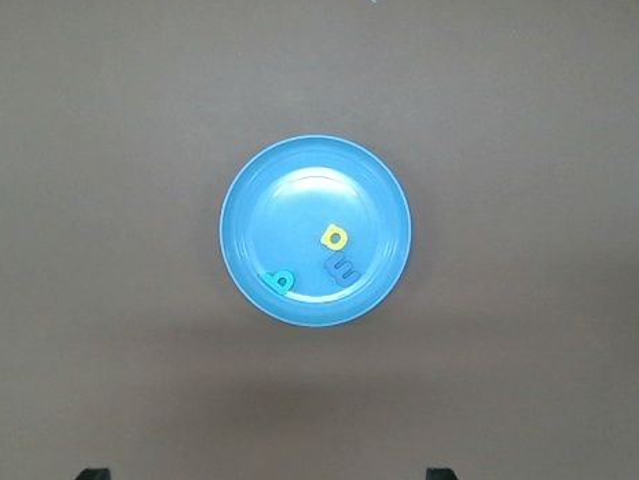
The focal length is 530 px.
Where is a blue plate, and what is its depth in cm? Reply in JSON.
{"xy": [316, 230], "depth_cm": 56.7}
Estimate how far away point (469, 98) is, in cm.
55.2
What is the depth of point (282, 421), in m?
0.601
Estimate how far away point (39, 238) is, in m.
0.578
